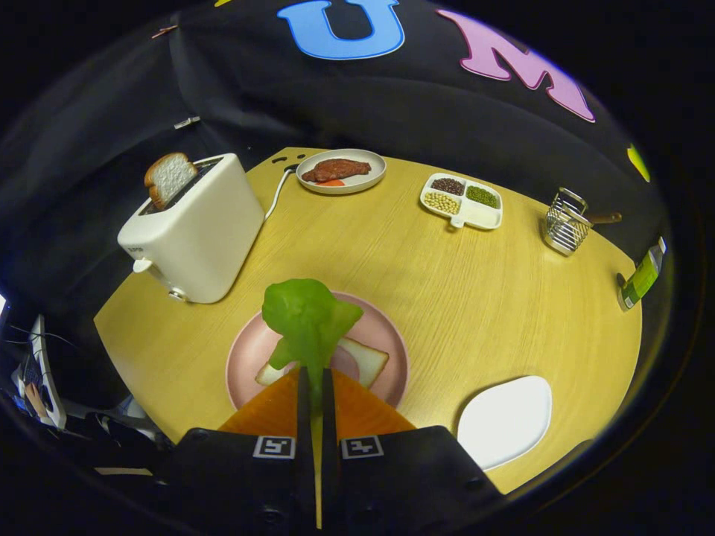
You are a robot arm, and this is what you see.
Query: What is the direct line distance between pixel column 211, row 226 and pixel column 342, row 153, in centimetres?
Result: 43.3 cm
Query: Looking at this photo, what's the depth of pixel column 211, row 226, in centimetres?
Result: 27.2 cm
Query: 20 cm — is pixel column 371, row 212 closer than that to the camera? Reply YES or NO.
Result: NO
